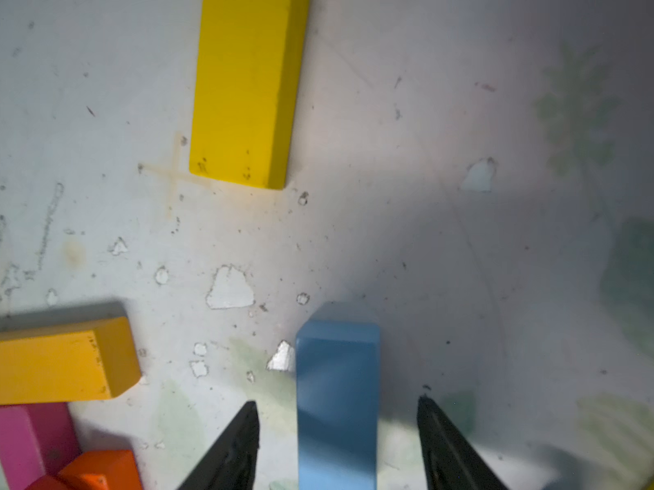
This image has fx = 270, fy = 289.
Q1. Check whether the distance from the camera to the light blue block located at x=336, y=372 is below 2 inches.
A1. no

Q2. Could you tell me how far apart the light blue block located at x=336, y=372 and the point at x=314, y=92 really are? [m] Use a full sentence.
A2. From the light blue block located at x=336, y=372 to the point at x=314, y=92 it is 0.091 metres.

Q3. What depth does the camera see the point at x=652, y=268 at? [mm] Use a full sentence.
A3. Seen from the camera, the point at x=652, y=268 lies at a depth of 84 millimetres.

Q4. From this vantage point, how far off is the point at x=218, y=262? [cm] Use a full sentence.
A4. Along the camera's viewing axis, the point at x=218, y=262 is 11.4 centimetres out.

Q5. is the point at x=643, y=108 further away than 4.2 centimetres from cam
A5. yes

